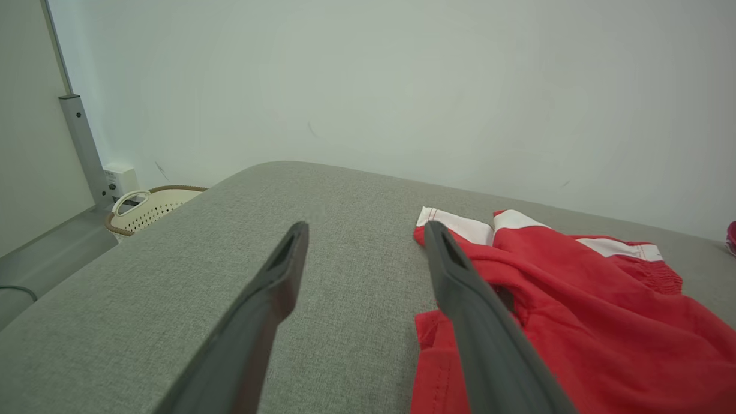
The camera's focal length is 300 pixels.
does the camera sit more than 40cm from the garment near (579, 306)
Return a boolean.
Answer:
false
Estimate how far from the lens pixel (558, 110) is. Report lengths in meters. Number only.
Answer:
0.553
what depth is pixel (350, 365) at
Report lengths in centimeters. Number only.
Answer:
19.9
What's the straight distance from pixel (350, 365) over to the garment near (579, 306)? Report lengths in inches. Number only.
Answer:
6.3
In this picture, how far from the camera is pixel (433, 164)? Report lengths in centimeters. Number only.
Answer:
64.0
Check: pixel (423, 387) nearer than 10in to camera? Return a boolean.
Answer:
true
